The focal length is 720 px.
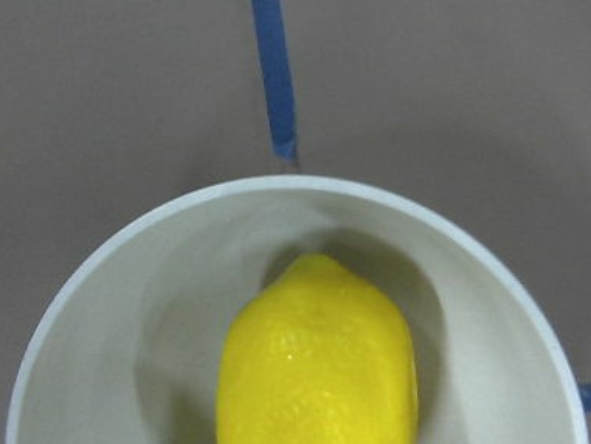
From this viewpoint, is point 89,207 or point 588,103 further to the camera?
point 89,207

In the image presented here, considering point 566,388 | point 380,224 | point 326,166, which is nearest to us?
point 566,388

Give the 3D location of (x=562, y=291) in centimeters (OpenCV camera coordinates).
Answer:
(9.1, 2.4, 24.2)

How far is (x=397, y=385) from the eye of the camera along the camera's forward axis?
0.679 ft

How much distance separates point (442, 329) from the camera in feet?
0.796

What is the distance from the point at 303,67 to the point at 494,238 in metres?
0.088

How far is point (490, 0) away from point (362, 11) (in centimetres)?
4.3

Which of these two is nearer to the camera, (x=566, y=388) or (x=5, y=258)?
(x=566, y=388)

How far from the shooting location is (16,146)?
0.865 feet

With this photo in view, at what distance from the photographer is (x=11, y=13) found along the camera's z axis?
26.0 cm

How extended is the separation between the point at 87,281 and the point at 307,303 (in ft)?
0.197

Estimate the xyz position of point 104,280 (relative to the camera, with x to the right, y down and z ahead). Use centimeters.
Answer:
(-5.2, 1.6, 20.0)

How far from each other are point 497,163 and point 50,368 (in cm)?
15.3

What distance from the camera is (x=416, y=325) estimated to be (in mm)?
247

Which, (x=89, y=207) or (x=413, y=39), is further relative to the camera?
(x=89, y=207)

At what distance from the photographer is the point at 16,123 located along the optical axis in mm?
263

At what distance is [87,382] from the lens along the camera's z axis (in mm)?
219

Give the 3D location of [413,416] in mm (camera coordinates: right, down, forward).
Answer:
(35, 58, 215)

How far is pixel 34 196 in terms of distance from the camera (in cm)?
26.4

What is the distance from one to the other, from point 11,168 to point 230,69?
0.087m

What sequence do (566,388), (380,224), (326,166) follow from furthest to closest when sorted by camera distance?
(326,166) → (380,224) → (566,388)

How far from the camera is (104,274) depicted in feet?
0.647
